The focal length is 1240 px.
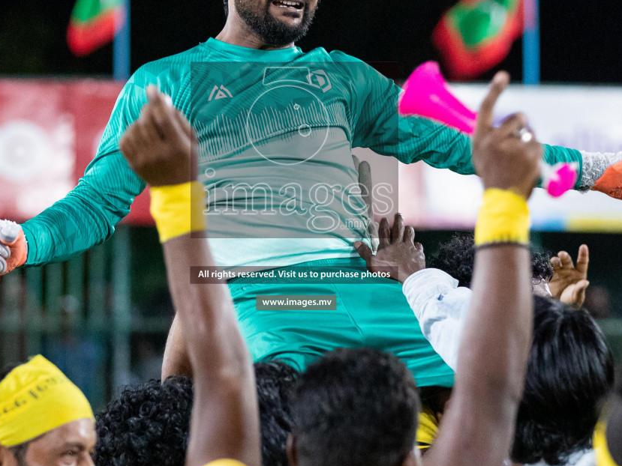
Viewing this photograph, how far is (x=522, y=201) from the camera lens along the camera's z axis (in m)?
2.30

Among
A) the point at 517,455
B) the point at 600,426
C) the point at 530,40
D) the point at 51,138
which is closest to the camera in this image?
the point at 600,426

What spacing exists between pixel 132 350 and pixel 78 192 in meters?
5.88

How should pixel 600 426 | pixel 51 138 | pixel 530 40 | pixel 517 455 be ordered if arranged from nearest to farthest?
pixel 600 426 → pixel 517 455 → pixel 51 138 → pixel 530 40

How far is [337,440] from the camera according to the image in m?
2.34

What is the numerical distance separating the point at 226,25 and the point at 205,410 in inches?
82.7

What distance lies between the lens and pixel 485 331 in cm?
222

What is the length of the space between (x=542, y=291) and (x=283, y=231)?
0.92m

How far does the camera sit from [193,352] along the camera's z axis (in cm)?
249

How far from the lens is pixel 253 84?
161 inches

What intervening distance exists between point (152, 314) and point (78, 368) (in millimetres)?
1950

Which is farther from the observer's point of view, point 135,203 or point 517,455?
point 135,203

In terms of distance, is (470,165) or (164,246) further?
(470,165)

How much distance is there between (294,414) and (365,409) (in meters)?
0.20

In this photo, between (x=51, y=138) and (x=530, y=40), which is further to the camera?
(x=530, y=40)

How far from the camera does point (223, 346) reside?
97.2 inches

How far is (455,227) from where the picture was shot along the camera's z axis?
9787 millimetres

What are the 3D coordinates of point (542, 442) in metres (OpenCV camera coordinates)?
(0.56, 0.51, 3.02)

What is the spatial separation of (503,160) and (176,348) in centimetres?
229

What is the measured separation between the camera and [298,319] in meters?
3.96

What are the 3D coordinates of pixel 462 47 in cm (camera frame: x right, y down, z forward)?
(200, -245, 1631)

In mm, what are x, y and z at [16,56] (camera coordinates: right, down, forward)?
(-5037, -3024, 21052)

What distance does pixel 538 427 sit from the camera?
3.03 m
